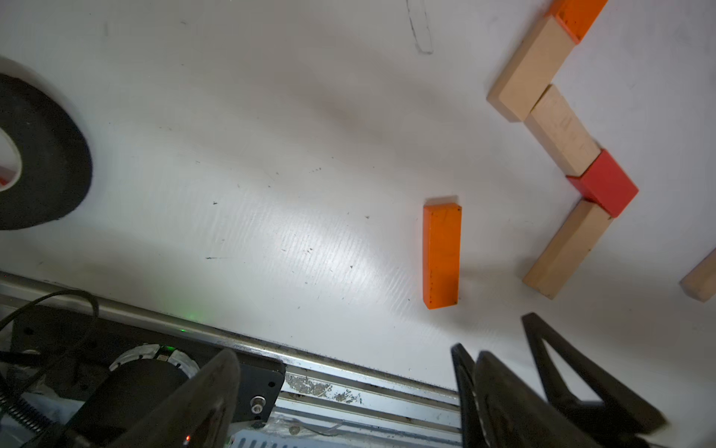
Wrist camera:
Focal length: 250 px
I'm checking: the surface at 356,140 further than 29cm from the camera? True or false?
false
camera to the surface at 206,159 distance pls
approximately 17.6cm
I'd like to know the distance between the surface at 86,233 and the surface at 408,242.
approximately 24.2cm
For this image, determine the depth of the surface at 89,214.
approximately 17.5cm
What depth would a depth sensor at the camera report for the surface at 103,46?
approximately 15.0cm
